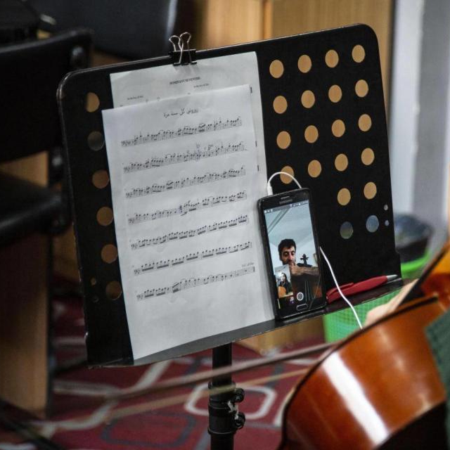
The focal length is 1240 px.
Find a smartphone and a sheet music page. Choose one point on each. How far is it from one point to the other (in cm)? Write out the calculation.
Smartphone: at (292, 252), depth ≈ 148.3 cm
Sheet music page: at (187, 216), depth ≈ 140.8 cm
Offset in the image plane ≈ 12.4 cm
Depth offset = 148.3 - 140.8 = 7.5 cm
Distance = √(offset in the image plane² + depth offset²) = √(12.4² + 7.5²) = 14.5 cm
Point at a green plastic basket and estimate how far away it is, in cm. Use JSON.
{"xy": [346, 316], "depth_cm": 239.5}
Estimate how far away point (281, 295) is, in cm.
148.0
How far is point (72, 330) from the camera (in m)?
2.619
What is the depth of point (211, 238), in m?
1.422
